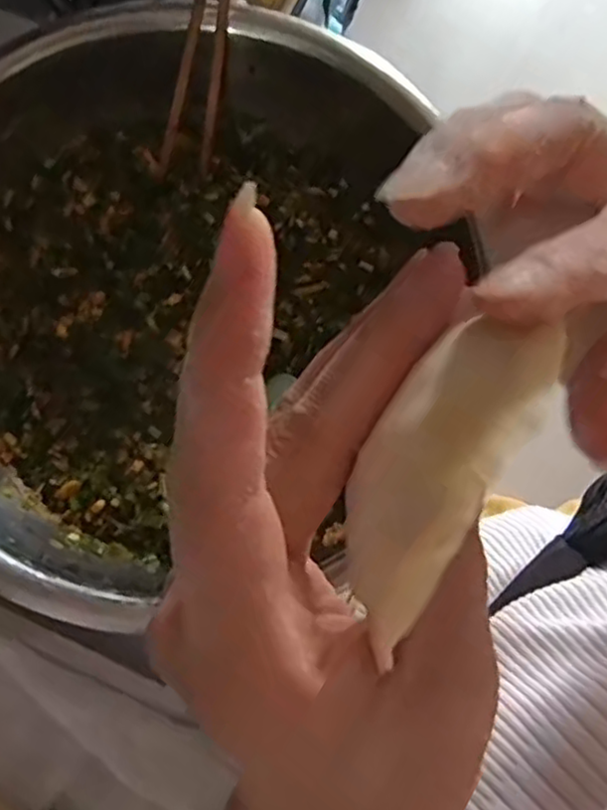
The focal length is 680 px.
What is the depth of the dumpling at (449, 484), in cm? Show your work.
Edges: (563, 324), (370, 646)
Actual span ≈ 6.7 cm
Apparent span = √((563 - 370)² + (646 - 324)²) = 375 px
Depth = focal length × actual span / apparent span = 680 × 6.7 / 375 = 12.1 cm
